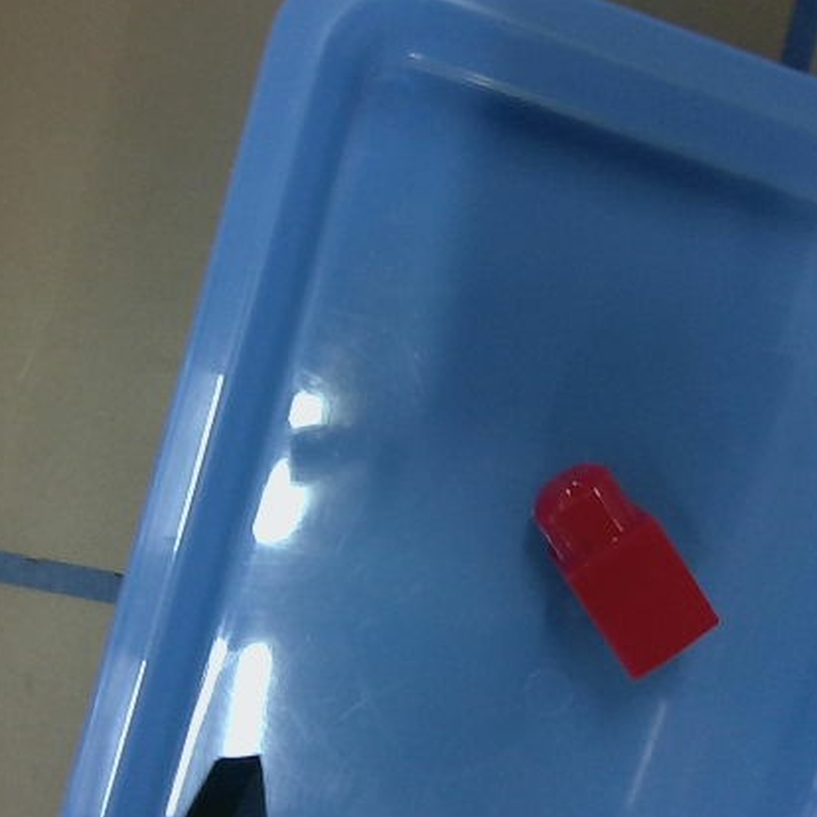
Physically, the red block is about fifty-nine millimetres in length.
Width-wise, the red block comes in at twenty-nine millimetres.
The Euclidean distance from the blue tray at (216, 480) to the red block at (626, 573) measures one hundred fourteen millimetres.
Measured from the camera, the blue tray is two hundred forty-six millimetres away.
